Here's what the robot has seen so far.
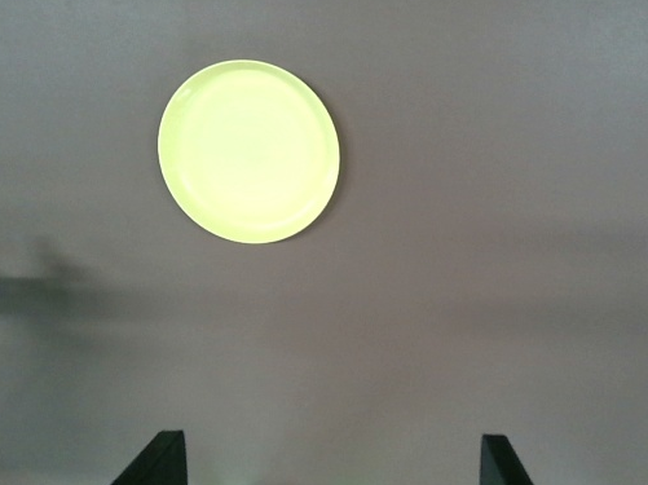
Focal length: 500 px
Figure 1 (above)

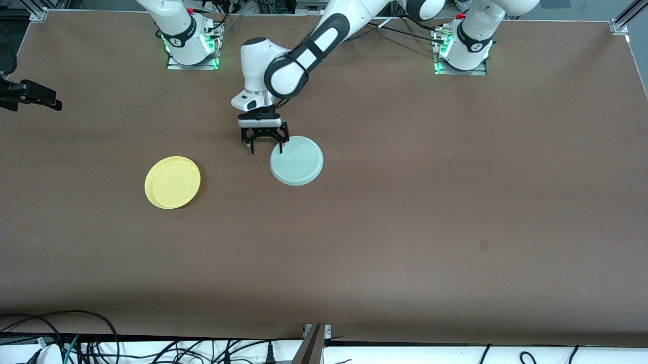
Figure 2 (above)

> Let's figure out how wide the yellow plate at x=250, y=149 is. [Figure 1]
Close to 18.7 centimetres.
